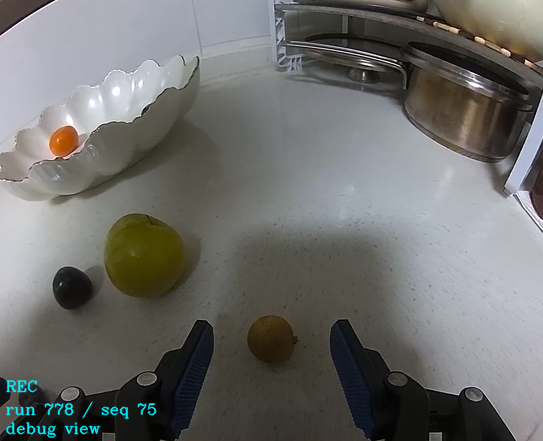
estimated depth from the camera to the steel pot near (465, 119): 21.8 cm
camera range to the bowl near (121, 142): 19.8 cm
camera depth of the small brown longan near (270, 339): 11.6 cm
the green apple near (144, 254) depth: 12.7 cm
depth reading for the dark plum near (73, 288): 14.0 cm
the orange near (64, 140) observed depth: 27.8 cm
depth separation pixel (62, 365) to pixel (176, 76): 19.8 cm
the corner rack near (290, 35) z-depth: 39.6 cm
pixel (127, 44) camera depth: 33.6 cm
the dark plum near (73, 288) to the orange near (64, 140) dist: 25.3 cm
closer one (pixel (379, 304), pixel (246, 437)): pixel (246, 437)
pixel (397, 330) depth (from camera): 12.9 cm
